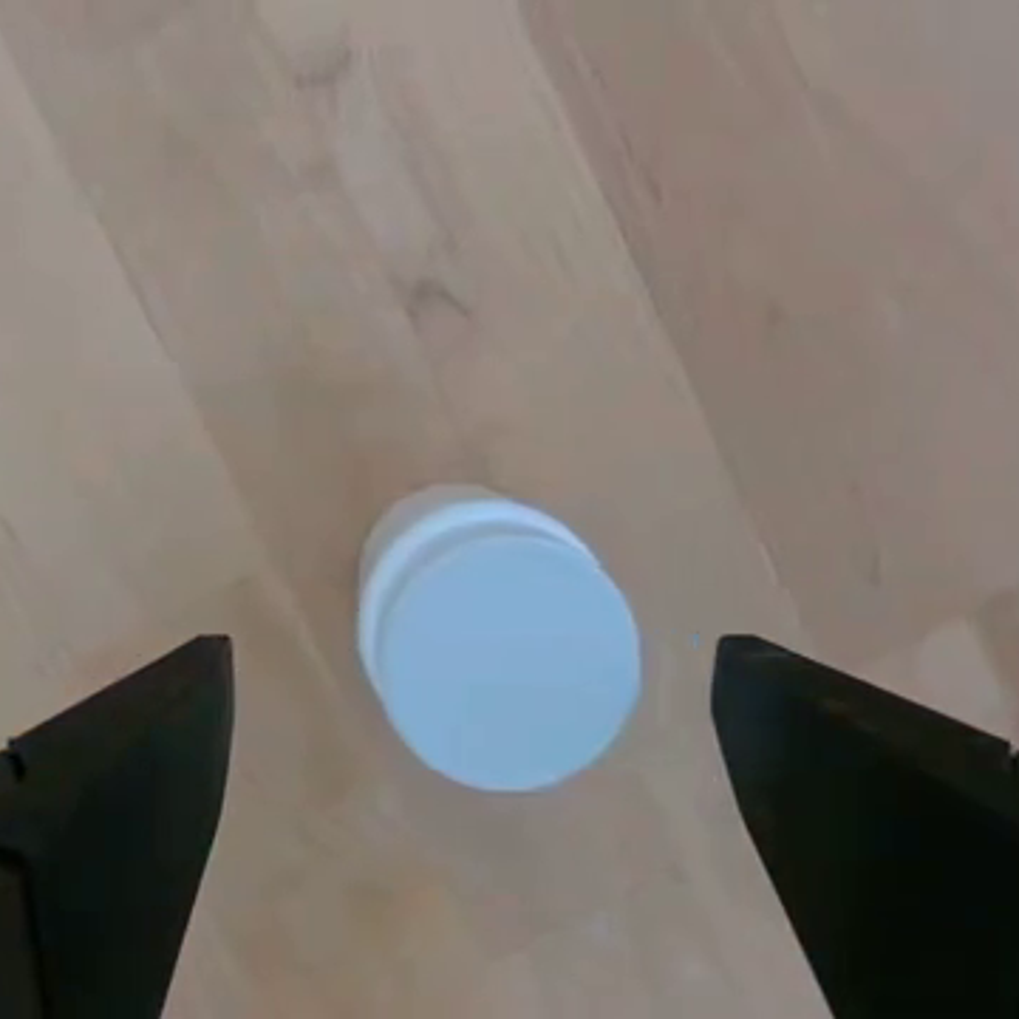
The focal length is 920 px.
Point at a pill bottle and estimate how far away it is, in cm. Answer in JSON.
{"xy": [496, 643], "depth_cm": 11.8}
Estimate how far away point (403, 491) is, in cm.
18.8
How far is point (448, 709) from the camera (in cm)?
11.9
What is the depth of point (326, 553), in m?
0.188
